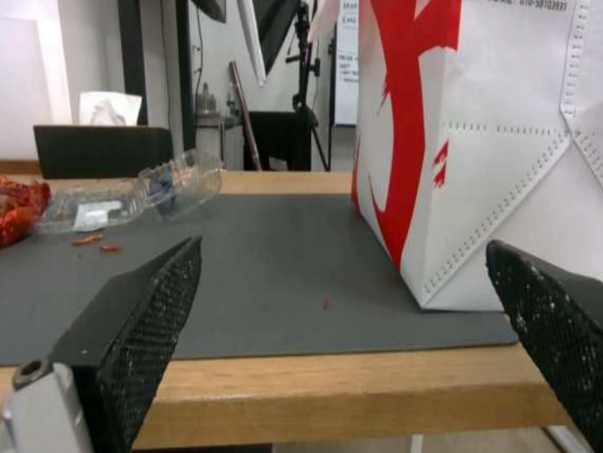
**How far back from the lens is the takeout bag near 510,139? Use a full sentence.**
The distance between the lens and the takeout bag near 510,139 is 21.5 cm.

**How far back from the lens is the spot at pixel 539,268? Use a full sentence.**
The distance between the lens and the spot at pixel 539,268 is 9.5 cm.

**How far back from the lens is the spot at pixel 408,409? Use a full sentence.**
The distance between the lens and the spot at pixel 408,409 is 17.3 cm.

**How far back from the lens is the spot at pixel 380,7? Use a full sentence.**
The distance between the lens and the spot at pixel 380,7 is 29.7 cm.

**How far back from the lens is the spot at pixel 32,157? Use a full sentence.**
The distance between the lens and the spot at pixel 32,157 is 76.9 cm.

